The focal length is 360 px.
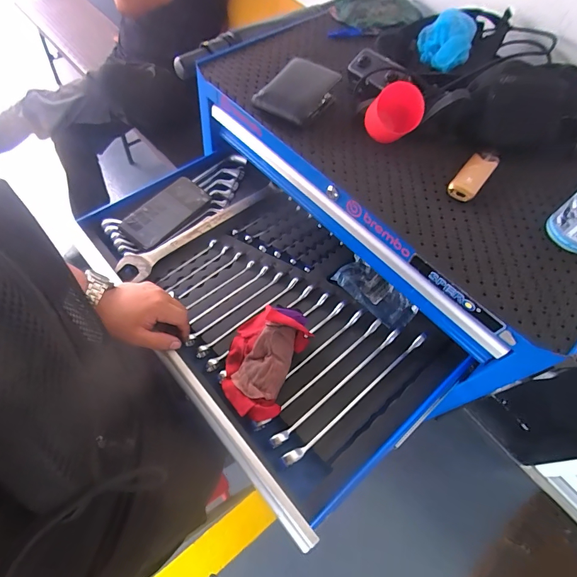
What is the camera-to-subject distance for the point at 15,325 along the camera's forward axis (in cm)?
18.0

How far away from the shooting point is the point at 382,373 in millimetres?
541

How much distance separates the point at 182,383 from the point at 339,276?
30.5cm

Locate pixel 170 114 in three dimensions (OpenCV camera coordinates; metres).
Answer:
(-0.404, -0.587, 1.217)

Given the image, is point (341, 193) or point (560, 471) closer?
point (341, 193)

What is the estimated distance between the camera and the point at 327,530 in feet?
4.17

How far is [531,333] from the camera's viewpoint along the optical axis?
0.42 metres

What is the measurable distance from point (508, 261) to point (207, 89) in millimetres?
547

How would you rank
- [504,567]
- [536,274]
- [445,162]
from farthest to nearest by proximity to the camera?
[504,567]
[445,162]
[536,274]

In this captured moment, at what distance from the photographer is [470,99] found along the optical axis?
523 mm

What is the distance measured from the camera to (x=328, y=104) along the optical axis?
23.57 inches

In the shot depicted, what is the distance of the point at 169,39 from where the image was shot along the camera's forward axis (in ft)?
3.83

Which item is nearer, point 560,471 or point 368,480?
point 560,471

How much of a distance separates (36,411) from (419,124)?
0.57 metres

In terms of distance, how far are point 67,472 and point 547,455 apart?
4.530ft

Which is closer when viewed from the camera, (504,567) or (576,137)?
(576,137)

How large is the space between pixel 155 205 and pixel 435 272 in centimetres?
47.9

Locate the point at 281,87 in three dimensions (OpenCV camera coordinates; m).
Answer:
(-0.013, -0.309, 0.571)

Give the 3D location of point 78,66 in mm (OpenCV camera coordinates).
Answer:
(-1006, -1059, 1682)

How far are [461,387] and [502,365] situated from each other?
0.284ft

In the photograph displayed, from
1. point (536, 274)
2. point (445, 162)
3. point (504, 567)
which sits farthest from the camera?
point (504, 567)

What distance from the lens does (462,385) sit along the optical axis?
21.54 inches

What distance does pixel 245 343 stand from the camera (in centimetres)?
52.2
